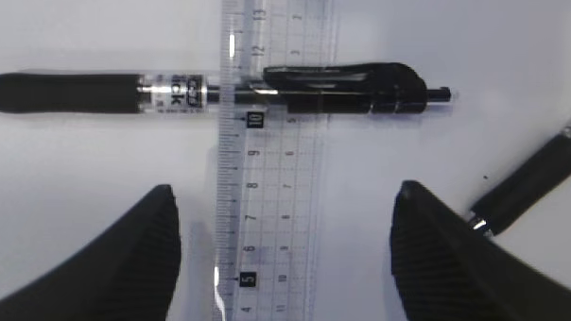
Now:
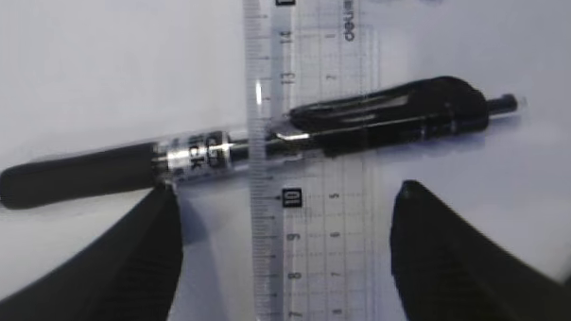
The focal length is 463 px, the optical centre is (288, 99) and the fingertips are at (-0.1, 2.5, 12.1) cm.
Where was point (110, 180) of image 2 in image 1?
[97, 101]
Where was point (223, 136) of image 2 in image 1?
[203, 80]
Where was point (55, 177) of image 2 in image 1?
[46, 88]
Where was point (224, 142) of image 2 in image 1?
[203, 85]
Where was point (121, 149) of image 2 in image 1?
[109, 76]
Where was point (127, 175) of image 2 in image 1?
[112, 98]
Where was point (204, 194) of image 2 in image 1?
[178, 124]
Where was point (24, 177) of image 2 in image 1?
[16, 84]
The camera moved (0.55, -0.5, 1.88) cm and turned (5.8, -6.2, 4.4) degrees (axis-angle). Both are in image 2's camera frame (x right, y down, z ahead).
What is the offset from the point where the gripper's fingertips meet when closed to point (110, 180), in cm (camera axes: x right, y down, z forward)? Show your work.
Match in image 1: (97, 101)
Lens distortion: small
Corrected for the turn = (97, 101) rotated by (-5.8, 6.2, -4.4) degrees = (155, 159)
Shift in x = 155 - 110 = 45 px
Pixels from centre = 155 - 288 = -133 px
Depth = (focal length × move right - pixels from centre × move ahead) / shift = (463 × 0.55 - (-133) × 1.88) / 45 = (254.65 - (-250.04)) / 45 = 504.69 / 45 = 11.2 cm
Right of the camera = (x - centre x) × depth / focal length = (110 - 288) × 11.2 / 463 = -4.3 cm
Down from the camera = (y - centre y) × depth / focal length = (180 - 99) × 11.2 / 463 = 2.0 cm
From the fingertips = (right, down, depth) - fingertips = (-4.3, 2.0, 11.2) - (-0.1, 2.5, 12.1) = (-4.2, -0.5, -0.9) cm
Between the fingers? maybe
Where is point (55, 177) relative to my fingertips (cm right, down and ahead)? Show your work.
Match in image 1: (46, 88)
Lens distortion: small
Corrected for the turn = (46, 88) rotated by (-5.8, 6.2, -4.4) degrees = (107, 150)
Shift in x = 107 - 55 = 52 px
Pixels from centre = 107 - 288 = -181 px
Depth = (focal length × move right - pixels from centre × move ahead) / shift = (463 × 0.55 - (-181) × 1.88) / 52 = (254.65 - (-340.28)) / 52 = 594.93 / 52 = 11.4 cm
Right of the camera = (x - centre x) × depth / focal length = (55 - 288) × 11.4 / 463 = -5.7 cm
Down from the camera = (y - centre y) × depth / focal length = (177 - 99) × 11.4 / 463 = 1.9 cm
From the fingertips = (right, down, depth) - fingertips = (-5.7, 1.9, 11.4) - (-0.1, 2.5, 12.1) = (-5.6, -0.6, -0.7) cm
Between the fingers? no
